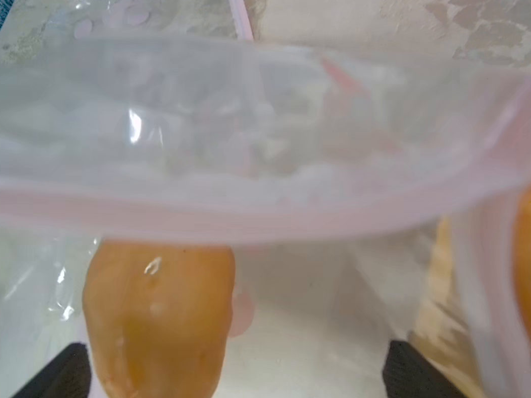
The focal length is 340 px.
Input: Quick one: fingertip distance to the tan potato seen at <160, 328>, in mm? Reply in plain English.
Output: 36 mm.
